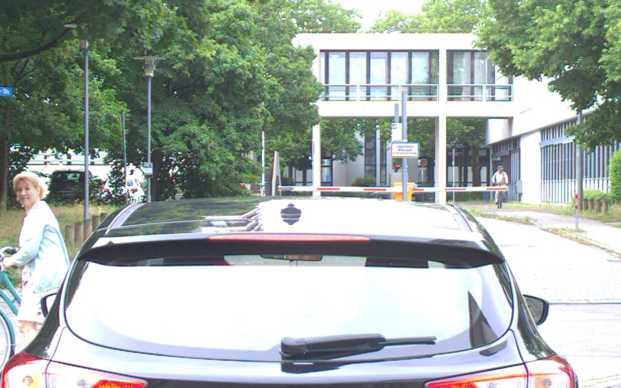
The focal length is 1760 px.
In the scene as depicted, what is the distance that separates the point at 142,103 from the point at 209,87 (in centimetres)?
225

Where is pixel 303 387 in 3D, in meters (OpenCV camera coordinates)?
(-0.02, 0.50, 4.59)

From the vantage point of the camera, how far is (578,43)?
4721 cm

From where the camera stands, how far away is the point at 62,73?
153 feet

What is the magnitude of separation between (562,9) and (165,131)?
15.3 m

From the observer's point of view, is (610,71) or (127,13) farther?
(610,71)

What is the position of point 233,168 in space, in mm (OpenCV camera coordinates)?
(-2478, -836, 56570)

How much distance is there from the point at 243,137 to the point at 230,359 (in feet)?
172

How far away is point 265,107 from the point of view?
196 feet

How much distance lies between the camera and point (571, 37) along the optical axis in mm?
47181

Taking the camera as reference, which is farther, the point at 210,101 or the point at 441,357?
the point at 210,101

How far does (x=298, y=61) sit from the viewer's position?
210 ft

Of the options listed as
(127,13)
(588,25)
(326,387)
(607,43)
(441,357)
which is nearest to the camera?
(326,387)

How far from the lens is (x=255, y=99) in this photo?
58.6 meters

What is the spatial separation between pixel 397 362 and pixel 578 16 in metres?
43.7

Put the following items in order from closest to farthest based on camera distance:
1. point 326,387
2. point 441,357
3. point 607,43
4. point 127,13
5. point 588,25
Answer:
point 326,387 < point 441,357 < point 127,13 < point 588,25 < point 607,43

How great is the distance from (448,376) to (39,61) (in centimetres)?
4495

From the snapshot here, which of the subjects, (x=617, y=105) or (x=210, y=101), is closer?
(x=617, y=105)

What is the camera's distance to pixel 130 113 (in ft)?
163

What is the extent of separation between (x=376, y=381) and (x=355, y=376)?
0.12 metres

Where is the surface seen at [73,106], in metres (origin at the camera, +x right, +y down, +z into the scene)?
(-6.62, -2.43, 49.23)

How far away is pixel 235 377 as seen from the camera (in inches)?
178

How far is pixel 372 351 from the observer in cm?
504
